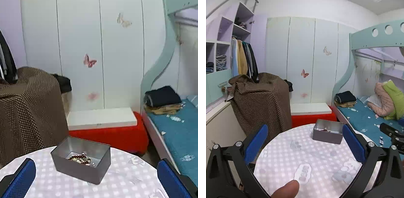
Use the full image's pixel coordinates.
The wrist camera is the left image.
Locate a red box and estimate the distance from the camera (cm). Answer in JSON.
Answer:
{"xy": [108, 137], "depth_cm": 126.5}

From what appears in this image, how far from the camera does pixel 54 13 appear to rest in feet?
4.017

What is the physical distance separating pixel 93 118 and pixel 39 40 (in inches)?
36.05

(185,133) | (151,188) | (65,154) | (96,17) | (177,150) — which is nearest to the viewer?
(151,188)

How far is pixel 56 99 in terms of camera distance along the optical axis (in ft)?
3.470

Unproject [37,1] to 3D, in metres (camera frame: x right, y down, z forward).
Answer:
(-0.581, -0.969, 1.164)

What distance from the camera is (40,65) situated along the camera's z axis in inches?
54.71

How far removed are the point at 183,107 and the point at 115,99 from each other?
2.303ft

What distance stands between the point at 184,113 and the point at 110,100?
2.434 ft

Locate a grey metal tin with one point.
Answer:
(82, 160)

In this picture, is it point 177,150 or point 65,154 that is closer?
point 65,154

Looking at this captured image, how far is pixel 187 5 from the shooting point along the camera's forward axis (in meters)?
0.815

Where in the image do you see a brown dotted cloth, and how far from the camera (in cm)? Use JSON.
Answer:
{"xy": [18, 114], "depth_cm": 71.4}

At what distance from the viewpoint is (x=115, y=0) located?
46.93 inches

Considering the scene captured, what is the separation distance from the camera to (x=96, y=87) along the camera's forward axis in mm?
1483

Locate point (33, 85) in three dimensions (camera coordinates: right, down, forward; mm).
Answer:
(-397, -87, 855)

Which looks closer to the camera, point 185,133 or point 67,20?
point 185,133

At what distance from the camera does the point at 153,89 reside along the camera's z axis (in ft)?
4.607

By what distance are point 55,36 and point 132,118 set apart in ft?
3.410

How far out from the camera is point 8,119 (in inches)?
29.10
